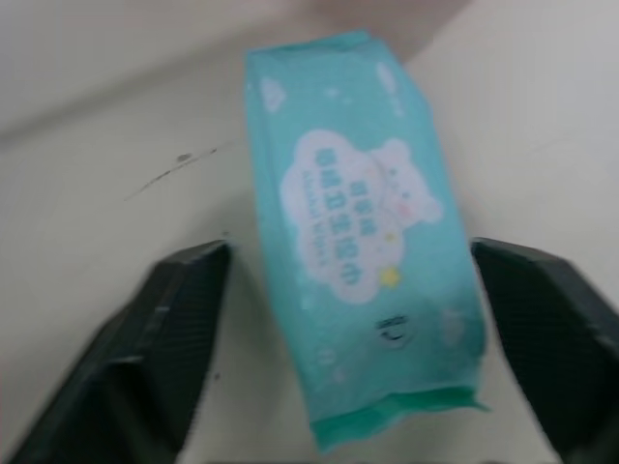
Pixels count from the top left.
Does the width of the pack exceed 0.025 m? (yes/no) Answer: Yes.
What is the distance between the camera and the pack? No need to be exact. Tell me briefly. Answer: Along the camera's viewing axis, the pack is 0.09 m out.
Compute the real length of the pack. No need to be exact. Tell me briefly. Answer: The longest side of the pack is approximately 0.10 m.
